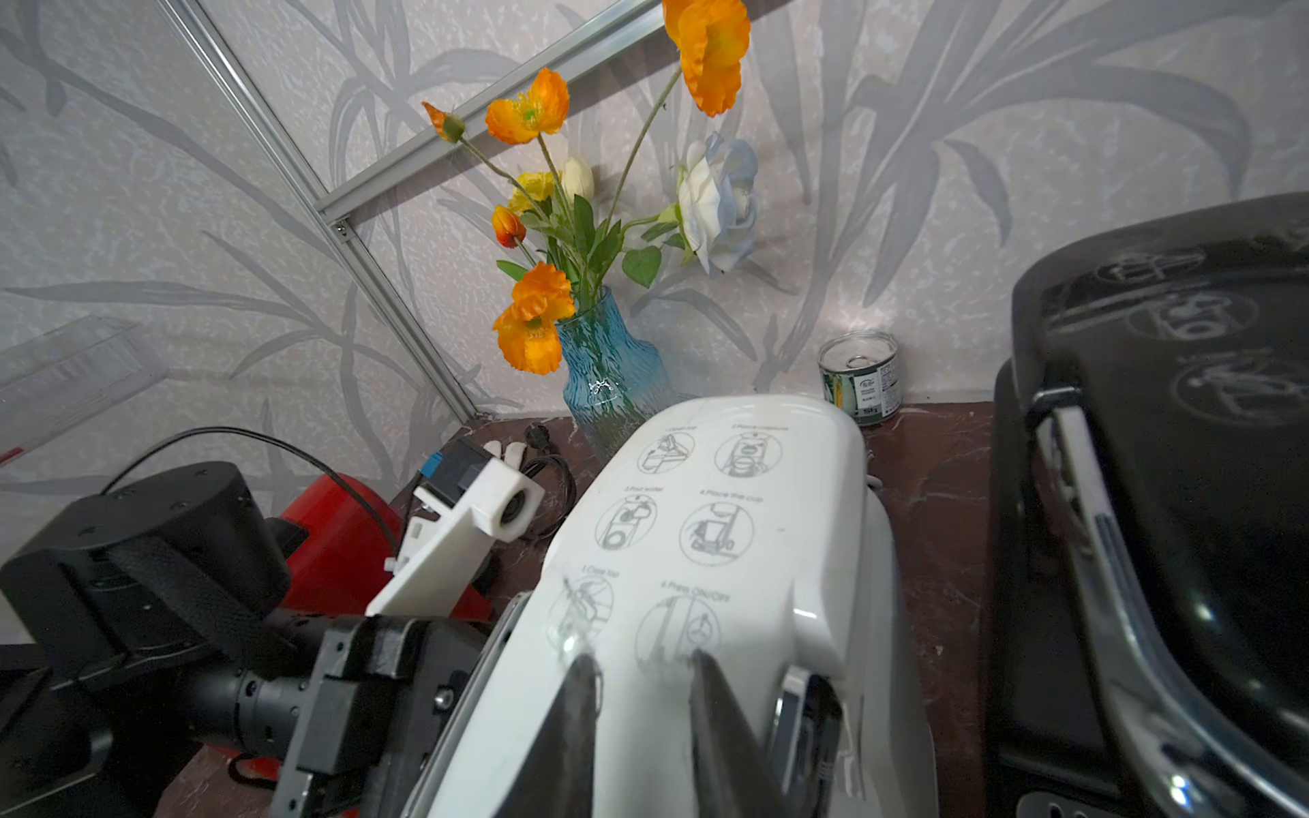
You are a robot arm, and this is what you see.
the woven black strap longest dimension - 7 centimeters
measured depth of the woven black strap - 18 centimeters
range the white machine near [725, 547] to the woven black strap near [202, 603] - 20 centimeters
